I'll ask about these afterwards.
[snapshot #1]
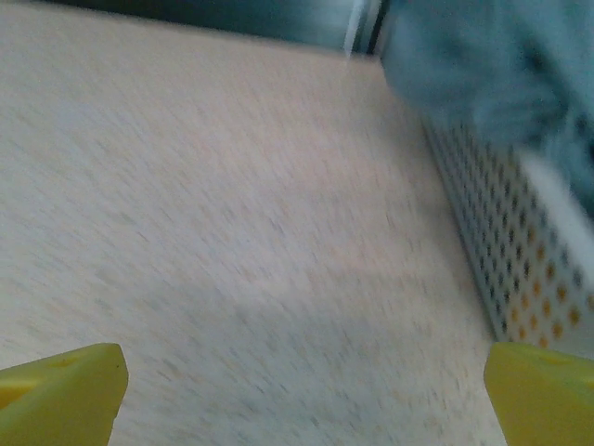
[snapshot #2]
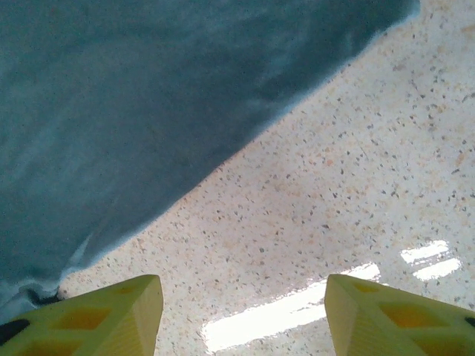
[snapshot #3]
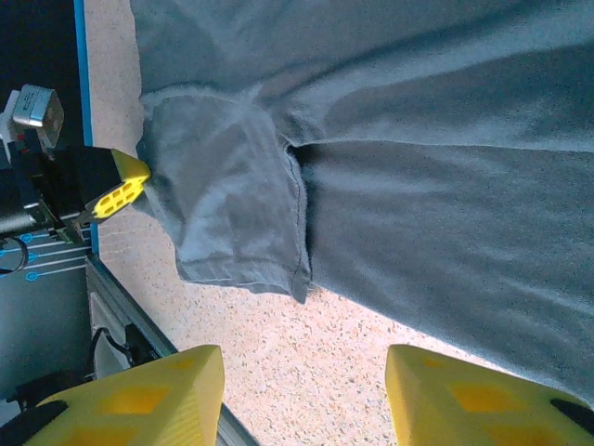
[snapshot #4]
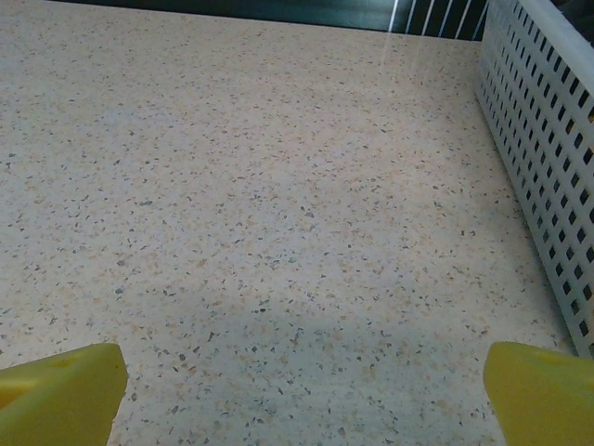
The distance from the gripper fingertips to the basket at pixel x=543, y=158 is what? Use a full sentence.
From the fingertips, the distance to the basket at pixel x=543, y=158 comes to 0.180 meters.

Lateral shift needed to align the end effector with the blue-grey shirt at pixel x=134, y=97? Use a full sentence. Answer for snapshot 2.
Measured left/right from the fingertips, the blue-grey shirt at pixel x=134, y=97 sits 0.086 meters left.

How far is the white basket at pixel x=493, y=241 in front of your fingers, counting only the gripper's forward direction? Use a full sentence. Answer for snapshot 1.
Counting only the direction the gripper points, the white basket at pixel x=493, y=241 is ahead of the jaw tips by 0.117 meters.

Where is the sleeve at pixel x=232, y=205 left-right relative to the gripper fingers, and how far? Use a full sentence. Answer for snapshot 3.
Compared with the fingertips, the sleeve at pixel x=232, y=205 sits off to the side by 0.056 meters left.

